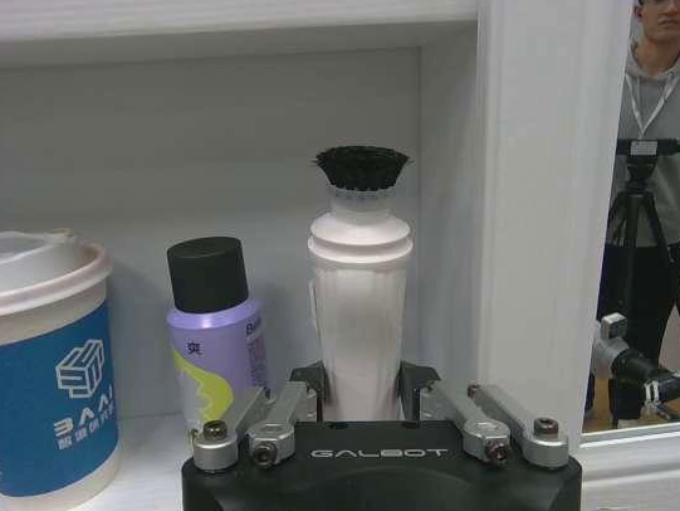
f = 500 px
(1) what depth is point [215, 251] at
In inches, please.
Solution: 8.8 inches
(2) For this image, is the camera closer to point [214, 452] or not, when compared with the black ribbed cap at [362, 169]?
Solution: Yes
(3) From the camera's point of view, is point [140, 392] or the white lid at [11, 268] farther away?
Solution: Point [140, 392]
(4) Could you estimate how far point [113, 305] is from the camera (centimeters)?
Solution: 28.6 centimeters
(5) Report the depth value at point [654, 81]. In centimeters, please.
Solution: 156.3 centimeters
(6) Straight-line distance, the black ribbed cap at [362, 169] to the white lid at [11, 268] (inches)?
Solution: 5.9 inches
